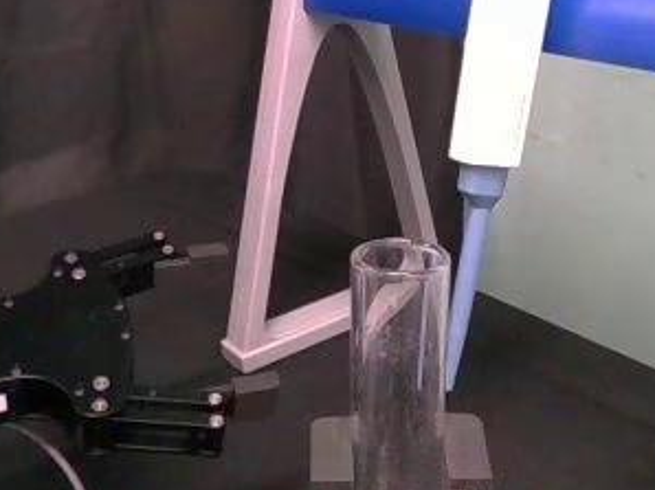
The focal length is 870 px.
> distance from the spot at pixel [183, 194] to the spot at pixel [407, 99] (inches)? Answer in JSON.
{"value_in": 10.8}
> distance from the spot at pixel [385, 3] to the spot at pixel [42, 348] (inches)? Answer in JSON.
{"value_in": 8.7}
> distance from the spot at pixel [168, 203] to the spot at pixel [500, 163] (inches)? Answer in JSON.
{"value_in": 18.7}
